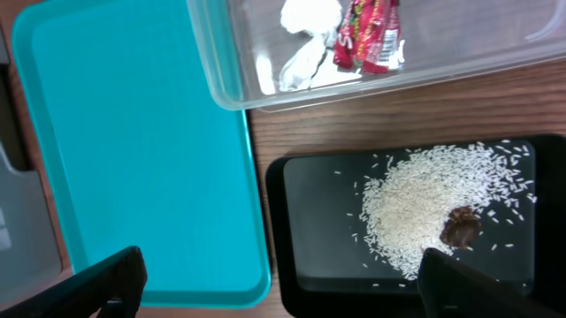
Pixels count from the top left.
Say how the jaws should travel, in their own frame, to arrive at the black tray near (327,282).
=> Travel 5.6 cm to the right, 20.9 cm down and 18.1 cm forward.
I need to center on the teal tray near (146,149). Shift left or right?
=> Pretty sure it's left.
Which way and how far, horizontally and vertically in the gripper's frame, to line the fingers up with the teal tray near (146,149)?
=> To line the gripper up with the teal tray near (146,149) in its own frame, it should move 17.5 cm to the left and 7.3 cm down.
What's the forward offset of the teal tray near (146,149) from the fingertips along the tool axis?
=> About 26.8 cm, forward only.
